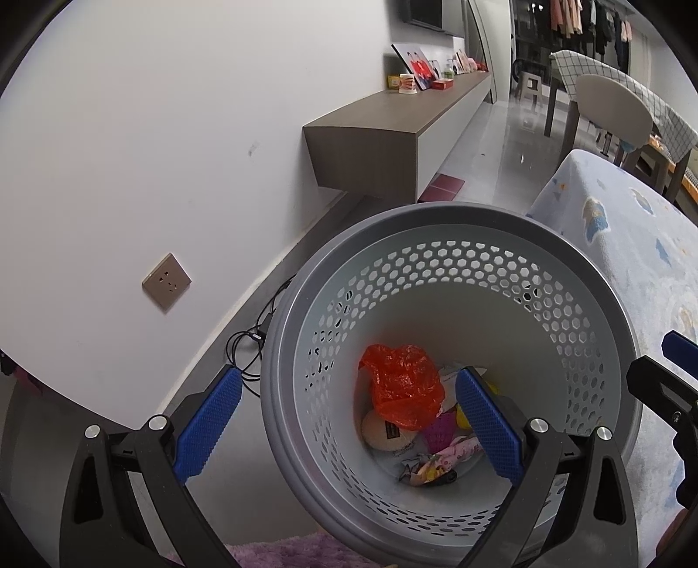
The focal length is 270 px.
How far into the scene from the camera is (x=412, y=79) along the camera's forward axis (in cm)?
75.7

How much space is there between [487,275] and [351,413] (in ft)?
0.682

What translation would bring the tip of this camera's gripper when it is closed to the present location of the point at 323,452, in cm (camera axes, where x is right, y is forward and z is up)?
(-1.6, 1.1, -6.2)

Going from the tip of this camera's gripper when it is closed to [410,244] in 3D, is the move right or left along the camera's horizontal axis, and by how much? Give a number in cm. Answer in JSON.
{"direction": "right", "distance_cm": 5.4}

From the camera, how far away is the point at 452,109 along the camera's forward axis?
710 millimetres

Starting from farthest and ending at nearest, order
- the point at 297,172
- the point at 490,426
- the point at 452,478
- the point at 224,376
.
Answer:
the point at 297,172 → the point at 452,478 → the point at 224,376 → the point at 490,426

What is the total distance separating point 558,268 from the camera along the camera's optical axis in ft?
0.594

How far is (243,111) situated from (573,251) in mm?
623

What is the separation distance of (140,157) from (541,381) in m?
0.661

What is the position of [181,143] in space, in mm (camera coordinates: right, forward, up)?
(-317, 373, 279)

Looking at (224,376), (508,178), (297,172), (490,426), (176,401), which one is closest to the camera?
(490,426)

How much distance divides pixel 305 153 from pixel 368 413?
665 mm

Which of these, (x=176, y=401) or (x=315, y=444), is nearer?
(x=315, y=444)

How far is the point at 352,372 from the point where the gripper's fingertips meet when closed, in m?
0.146

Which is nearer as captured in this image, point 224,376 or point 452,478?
point 224,376

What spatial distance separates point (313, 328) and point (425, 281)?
0.131 m

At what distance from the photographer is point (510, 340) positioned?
0.256 metres

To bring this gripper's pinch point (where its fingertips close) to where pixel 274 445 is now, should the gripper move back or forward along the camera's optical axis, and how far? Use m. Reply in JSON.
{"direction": "back", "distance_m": 0.019}

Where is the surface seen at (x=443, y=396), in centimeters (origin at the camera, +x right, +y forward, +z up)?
(10.2, 26.4, -11.3)

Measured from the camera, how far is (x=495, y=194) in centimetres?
96.8

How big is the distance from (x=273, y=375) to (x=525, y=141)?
2.161m

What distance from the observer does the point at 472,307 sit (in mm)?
270

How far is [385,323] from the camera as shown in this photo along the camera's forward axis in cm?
27.9

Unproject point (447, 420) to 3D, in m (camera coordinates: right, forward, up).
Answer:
(0.125, 0.298, -0.163)

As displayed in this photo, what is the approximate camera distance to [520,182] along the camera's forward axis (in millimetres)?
1027

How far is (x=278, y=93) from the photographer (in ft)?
1.647

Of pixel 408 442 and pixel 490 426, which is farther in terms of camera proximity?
pixel 408 442
